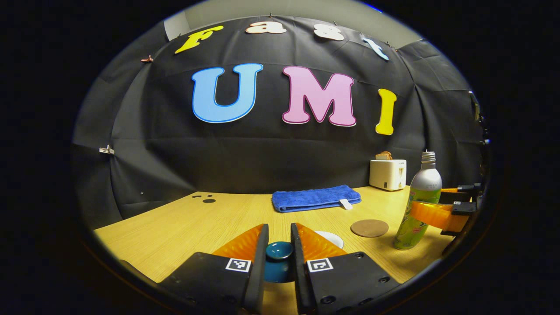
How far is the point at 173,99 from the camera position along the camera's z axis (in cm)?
46.0

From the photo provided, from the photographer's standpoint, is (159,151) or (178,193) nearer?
(159,151)

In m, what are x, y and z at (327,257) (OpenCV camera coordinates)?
(0.034, 0.075, 0.070)

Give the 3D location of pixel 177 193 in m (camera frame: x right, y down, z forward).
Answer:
(-0.524, 0.192, 0.566)

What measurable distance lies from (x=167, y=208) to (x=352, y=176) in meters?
0.868

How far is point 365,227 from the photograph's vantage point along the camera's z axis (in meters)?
0.248

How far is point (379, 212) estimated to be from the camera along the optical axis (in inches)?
12.75

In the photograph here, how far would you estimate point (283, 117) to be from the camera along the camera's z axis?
1.832 feet

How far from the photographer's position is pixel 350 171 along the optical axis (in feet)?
2.215

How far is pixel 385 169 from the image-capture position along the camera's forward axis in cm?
55.4

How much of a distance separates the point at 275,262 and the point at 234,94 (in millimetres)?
613

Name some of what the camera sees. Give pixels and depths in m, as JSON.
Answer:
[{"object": "coaster", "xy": [369, 228], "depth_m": 0.238}, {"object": "lid", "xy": [278, 259], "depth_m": 0.085}]

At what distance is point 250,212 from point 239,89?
21.31 inches

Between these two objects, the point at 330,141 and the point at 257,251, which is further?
the point at 330,141

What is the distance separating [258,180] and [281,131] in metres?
0.270

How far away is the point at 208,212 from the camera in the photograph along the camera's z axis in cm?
39.6

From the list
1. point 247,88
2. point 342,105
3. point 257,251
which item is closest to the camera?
point 257,251

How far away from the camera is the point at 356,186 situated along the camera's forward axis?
70.7 cm
